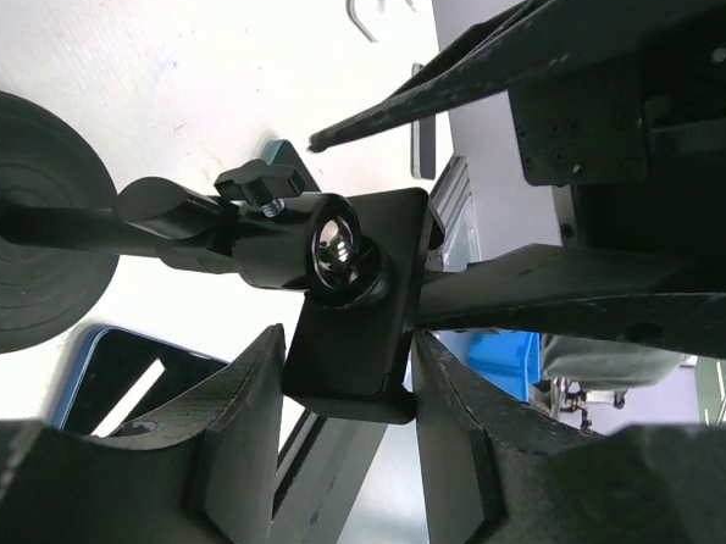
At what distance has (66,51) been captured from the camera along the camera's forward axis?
0.231 metres

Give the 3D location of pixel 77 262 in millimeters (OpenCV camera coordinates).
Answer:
(-139, -4, 229)

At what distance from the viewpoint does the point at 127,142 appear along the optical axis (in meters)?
0.263

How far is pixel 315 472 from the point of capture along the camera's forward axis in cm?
45.9

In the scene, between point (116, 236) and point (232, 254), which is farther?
point (116, 236)

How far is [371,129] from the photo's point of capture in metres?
0.138

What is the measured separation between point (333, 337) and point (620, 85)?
108 millimetres

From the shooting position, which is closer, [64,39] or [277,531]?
[277,531]

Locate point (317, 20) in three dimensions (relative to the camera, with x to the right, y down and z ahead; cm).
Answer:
(-4.0, -22.1, 42.1)

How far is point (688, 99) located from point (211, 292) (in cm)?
28.1

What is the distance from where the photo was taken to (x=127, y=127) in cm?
26.3

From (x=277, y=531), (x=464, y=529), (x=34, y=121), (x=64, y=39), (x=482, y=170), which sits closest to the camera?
(x=464, y=529)

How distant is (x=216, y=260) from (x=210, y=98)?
0.222 metres

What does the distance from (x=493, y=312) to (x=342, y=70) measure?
38.4 centimetres

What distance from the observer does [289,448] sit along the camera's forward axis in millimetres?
108

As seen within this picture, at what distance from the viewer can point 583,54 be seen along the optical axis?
0.381 feet

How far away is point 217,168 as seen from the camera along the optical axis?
12.81 inches

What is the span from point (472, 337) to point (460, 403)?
3.001 ft

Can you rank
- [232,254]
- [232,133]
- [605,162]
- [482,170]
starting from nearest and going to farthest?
1. [232,254]
2. [605,162]
3. [232,133]
4. [482,170]

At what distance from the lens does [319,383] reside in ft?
0.432

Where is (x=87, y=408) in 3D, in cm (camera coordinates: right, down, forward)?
(-14.3, 7.1, 24.3)

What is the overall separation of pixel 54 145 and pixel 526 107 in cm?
20.4

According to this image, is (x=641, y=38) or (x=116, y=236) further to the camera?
(x=116, y=236)
